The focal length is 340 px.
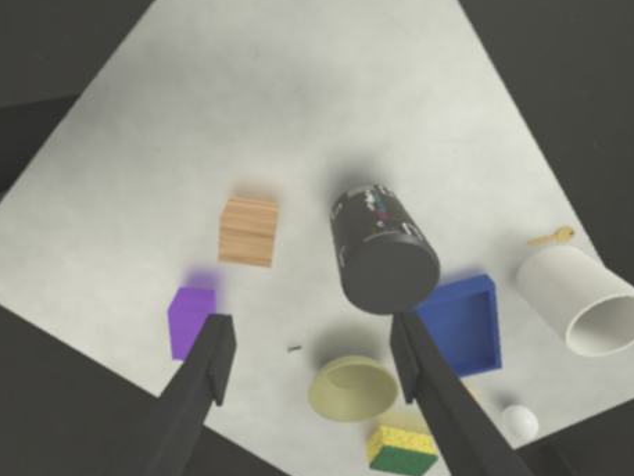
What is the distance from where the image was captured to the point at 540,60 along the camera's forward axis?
40.29 inches

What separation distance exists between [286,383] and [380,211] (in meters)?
0.307

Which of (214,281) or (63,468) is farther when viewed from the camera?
(63,468)

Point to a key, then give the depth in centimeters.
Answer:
[559,236], 36.4 centimeters

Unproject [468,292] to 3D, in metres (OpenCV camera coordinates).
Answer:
(0.165, 0.059, 0.374)

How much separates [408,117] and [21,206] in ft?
1.252

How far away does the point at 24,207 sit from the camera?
32.2 centimetres

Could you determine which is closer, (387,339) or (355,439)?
(387,339)

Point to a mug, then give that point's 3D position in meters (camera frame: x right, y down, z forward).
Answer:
(577, 287), at (0.242, 0.046, 0.322)

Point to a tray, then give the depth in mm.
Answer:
(465, 325), 419 mm

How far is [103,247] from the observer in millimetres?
347

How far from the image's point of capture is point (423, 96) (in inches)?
11.52

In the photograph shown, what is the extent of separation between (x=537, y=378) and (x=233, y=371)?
41.5 cm

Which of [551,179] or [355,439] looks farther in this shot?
[355,439]

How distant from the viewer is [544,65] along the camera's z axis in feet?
3.384

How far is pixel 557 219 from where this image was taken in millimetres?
358

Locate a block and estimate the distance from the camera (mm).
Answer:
(247, 232), 296 mm

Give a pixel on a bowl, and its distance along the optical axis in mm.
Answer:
[353,390], 464 mm

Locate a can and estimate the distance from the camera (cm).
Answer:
(380, 251), 23.7 cm

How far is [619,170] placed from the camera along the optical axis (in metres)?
1.205

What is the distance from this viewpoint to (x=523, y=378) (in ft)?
1.557

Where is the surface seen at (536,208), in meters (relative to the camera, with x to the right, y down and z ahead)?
(0.223, -0.030, 0.350)

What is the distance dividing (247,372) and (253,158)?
0.290 m
